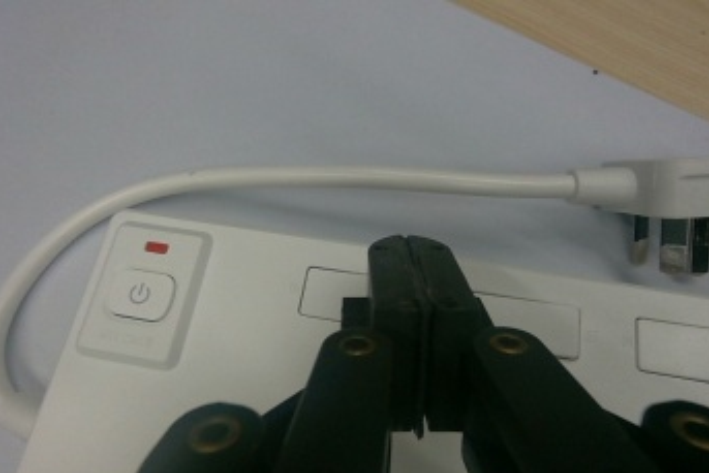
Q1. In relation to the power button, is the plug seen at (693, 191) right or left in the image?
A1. Right.

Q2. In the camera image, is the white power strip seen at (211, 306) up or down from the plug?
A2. Down.

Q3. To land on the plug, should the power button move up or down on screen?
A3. Up.

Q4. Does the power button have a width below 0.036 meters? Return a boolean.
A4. True

